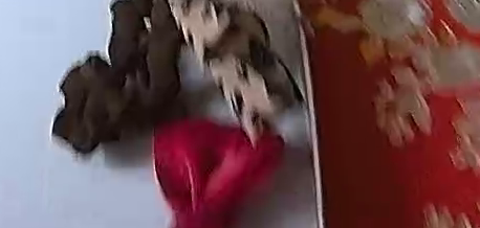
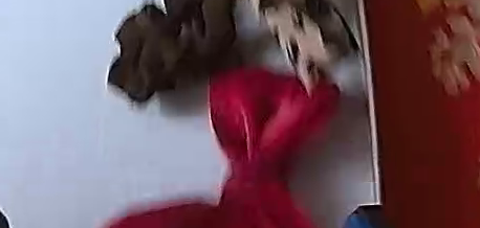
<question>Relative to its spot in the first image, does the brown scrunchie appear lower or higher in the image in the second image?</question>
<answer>higher</answer>
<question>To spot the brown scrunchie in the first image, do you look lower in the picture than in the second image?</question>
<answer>yes</answer>
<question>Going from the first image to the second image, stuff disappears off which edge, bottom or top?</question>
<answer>top</answer>
